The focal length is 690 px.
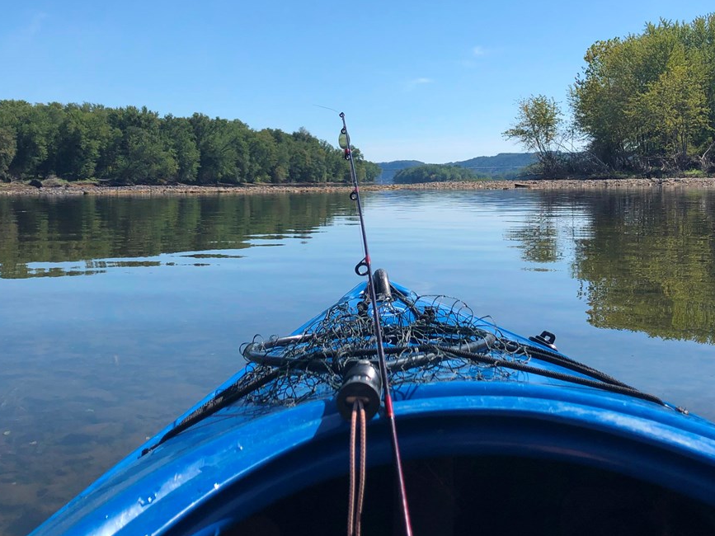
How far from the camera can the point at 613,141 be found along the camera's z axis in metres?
58.7

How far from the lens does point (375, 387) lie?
6.76ft

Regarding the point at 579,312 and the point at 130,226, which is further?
the point at 130,226

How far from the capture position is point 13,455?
4279 millimetres

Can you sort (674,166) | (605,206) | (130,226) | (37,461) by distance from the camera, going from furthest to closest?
(674,166) > (605,206) > (130,226) > (37,461)

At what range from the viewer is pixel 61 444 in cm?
440

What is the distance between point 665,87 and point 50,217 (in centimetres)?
4516

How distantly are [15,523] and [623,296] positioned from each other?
683 centimetres

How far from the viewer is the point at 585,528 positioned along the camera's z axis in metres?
2.32

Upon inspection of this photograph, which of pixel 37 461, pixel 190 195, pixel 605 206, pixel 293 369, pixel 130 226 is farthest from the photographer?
pixel 190 195

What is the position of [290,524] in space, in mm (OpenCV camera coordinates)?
(-212, 832, 2268)

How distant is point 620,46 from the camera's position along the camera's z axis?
2254 inches

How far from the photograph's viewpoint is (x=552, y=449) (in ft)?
6.81

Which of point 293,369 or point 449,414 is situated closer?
point 449,414

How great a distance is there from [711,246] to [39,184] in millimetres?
78325

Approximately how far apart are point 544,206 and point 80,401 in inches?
1060

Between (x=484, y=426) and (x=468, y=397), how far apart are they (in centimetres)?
10

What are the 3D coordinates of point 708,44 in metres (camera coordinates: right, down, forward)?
(33.61, -21.45, 62.87)

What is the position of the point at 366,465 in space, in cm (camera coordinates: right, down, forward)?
(3, 61, 213)

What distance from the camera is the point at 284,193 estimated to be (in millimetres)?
73980

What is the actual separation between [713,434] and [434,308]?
2074mm

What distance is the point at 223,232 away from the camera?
20.0 meters

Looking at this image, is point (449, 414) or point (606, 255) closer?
point (449, 414)
